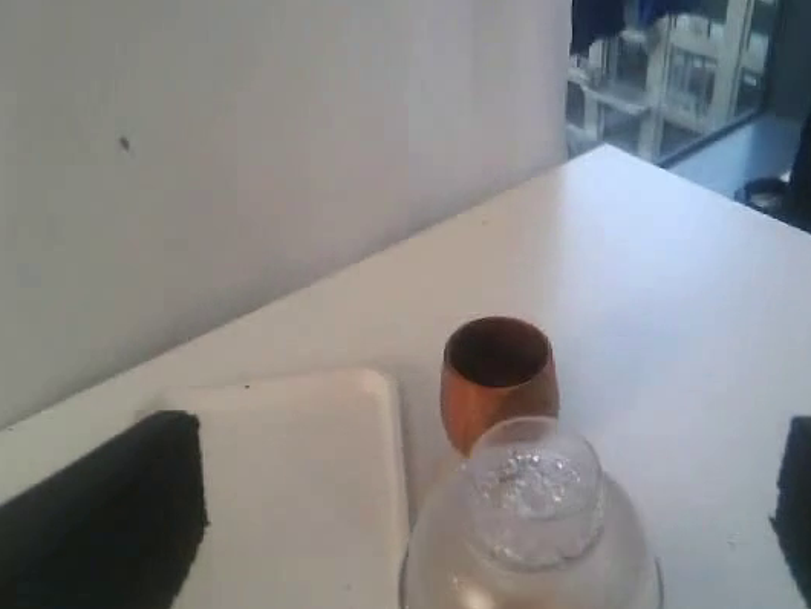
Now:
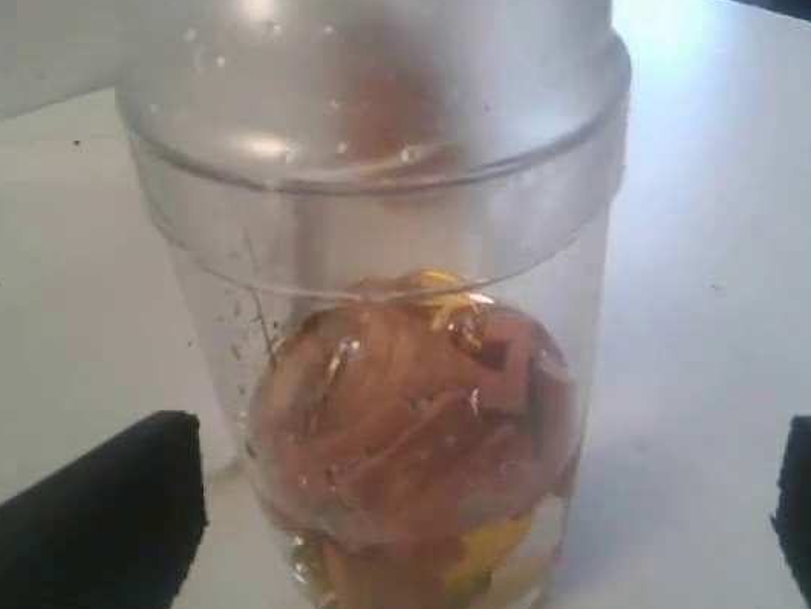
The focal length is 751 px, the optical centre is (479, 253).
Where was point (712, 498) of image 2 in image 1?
out of view
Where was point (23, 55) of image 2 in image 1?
[191, 294]
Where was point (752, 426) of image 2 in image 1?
out of view
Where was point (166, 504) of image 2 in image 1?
on the gripper
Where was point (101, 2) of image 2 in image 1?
[249, 247]
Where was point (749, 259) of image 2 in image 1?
[754, 513]
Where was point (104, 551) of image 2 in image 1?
on the gripper
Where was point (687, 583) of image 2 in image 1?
out of view
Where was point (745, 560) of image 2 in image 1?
out of view
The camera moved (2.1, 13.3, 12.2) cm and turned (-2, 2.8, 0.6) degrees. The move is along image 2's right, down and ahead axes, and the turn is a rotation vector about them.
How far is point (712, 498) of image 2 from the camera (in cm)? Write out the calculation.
In image 1: out of view, so can't triangulate
Depth: about 23.9 cm
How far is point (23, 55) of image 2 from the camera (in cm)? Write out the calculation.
In image 1: (191, 294)
Lens distortion: small
Corrected for the turn = (191, 294) rotated by (2, -2.8, -0.6) degrees = (149, 272)
Parallax in y = 272 - 55 = 217 px
Pixels from centre = 272 - 253 = 19 px
Depth = (focal length * move down - pixels from centre * move ahead) / parallax = (751 * 13.3 - 19 * 12.2) / 217 = (9988.3 - 231.8) / 217 = 9756.5 / 217 = 45.0 cm
